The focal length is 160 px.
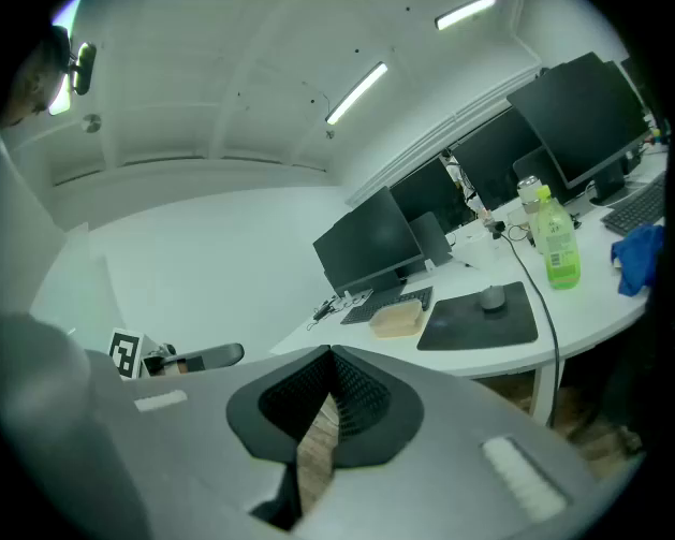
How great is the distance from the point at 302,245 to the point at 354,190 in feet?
6.797

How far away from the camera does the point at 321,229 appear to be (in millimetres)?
2629

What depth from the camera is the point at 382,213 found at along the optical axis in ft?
2.055

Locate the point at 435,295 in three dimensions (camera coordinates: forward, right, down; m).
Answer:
(0.514, 0.340, 0.090)

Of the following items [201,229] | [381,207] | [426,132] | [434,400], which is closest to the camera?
[434,400]

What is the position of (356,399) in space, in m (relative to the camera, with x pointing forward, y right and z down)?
(0.075, 0.011, 0.071)

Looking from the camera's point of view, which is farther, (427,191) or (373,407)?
(427,191)

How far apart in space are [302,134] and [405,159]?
1918 millimetres

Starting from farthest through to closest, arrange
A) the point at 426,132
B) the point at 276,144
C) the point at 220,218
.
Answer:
the point at 276,144 → the point at 426,132 → the point at 220,218

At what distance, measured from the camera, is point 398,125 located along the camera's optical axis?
228.4 cm

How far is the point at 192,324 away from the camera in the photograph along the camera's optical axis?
1.146 m

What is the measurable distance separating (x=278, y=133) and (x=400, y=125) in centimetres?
218.8

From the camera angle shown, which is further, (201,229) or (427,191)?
(201,229)

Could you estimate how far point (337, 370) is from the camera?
0.309ft

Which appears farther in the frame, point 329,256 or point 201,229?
point 201,229

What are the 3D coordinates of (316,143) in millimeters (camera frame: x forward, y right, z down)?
(2771, -427, -2558)

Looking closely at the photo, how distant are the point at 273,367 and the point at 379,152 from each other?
3.697 m

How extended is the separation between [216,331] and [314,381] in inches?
67.57

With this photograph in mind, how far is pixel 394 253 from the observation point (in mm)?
648

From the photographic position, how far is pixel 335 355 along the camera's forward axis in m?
0.096

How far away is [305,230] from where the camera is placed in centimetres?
240.9

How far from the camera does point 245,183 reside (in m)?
2.068

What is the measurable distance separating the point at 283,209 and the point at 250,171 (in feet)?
3.057
